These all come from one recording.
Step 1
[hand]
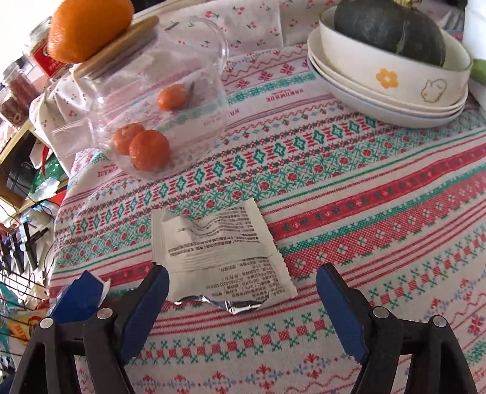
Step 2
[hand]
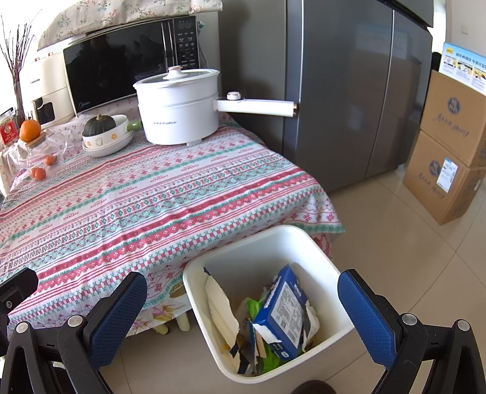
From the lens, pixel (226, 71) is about 86 cm away.
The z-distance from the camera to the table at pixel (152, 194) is 40 cm.
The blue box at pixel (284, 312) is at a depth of 30 cm.
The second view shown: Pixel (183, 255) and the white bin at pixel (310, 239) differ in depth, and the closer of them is pixel (183, 255).
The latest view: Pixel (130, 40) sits 47 cm from the camera.
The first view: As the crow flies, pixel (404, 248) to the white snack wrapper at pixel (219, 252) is 12 cm.
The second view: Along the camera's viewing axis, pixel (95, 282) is 25 cm out.
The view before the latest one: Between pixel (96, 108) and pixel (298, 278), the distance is 21 cm.
